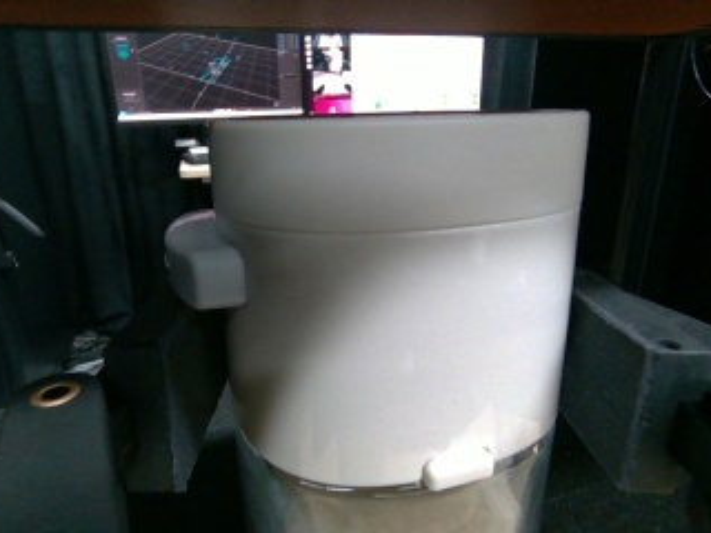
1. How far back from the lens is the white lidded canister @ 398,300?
6.9 centimetres
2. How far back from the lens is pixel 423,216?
6.6 centimetres
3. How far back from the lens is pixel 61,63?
158.9 centimetres
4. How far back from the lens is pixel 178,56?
161.1 centimetres
